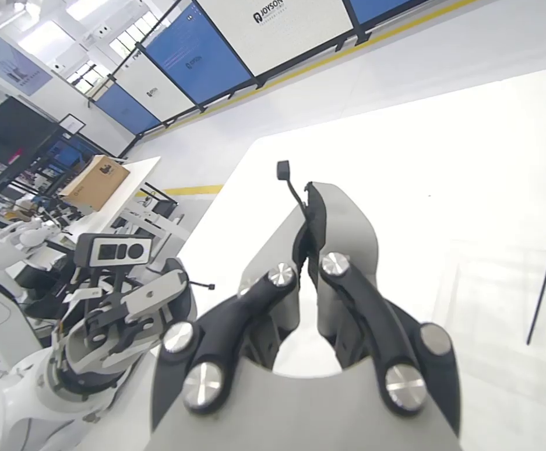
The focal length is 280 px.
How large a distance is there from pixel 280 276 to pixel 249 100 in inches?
119.56

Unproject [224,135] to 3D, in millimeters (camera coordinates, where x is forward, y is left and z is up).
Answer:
(2709, 448, 931)

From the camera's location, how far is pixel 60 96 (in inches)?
168.48

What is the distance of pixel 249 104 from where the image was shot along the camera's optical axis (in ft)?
8.934

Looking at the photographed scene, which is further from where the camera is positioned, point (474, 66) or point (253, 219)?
point (474, 66)

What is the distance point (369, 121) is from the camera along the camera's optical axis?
497mm

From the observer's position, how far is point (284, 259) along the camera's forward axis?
0.092m

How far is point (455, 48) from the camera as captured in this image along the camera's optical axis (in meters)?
1.293

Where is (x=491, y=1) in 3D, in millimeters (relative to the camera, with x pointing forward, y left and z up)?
(1268, -1300, 1332)

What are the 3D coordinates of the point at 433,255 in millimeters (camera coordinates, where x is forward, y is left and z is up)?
(291, -197, -36)

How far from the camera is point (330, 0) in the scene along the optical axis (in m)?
1.917

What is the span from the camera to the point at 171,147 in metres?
3.568

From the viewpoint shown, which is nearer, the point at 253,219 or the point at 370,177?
the point at 370,177

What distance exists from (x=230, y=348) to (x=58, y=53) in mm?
6052

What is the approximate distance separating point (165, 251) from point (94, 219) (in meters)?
0.737

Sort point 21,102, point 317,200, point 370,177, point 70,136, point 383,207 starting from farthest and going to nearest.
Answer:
point 70,136 > point 21,102 > point 370,177 > point 383,207 > point 317,200

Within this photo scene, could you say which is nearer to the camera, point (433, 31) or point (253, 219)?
point (253, 219)

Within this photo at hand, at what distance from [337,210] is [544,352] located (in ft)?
0.823

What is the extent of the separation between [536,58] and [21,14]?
20.602ft

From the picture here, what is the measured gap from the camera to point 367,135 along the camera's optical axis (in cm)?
47.8

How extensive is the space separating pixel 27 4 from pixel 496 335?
21.071 feet

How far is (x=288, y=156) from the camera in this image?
618mm

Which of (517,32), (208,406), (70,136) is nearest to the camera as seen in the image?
(208,406)
